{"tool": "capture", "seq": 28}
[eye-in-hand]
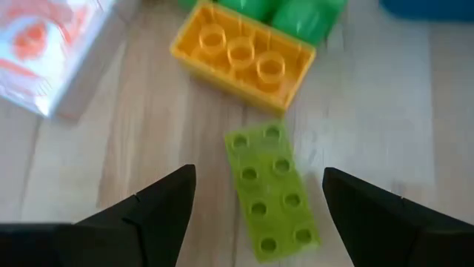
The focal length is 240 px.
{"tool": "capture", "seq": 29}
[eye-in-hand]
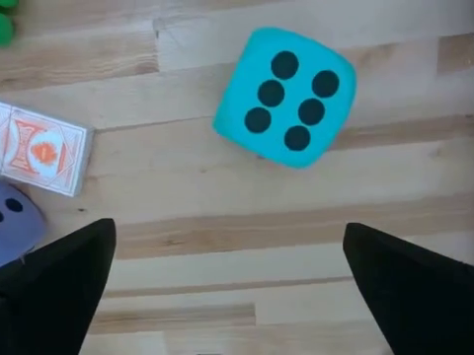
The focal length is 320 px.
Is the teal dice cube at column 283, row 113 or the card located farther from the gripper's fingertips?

the card

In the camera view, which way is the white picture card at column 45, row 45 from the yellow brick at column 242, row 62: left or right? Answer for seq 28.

left

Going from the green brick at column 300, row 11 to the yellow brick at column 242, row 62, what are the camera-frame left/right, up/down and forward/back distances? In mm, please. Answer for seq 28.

left 27 mm, down 23 mm, forward 2 mm

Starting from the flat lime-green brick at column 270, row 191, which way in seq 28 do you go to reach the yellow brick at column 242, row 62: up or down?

up

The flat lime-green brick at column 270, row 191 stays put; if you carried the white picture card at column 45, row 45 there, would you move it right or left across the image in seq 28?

right

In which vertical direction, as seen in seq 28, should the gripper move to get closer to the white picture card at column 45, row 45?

up

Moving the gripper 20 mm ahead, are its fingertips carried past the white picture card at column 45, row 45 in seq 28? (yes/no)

no

